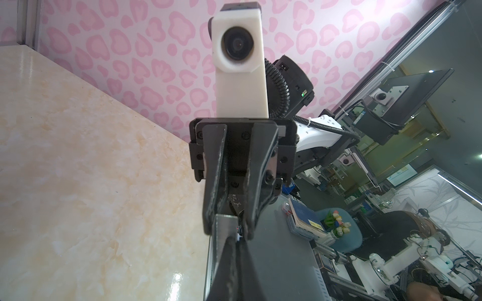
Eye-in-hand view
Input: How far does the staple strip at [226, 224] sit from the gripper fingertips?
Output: 1.5 cm
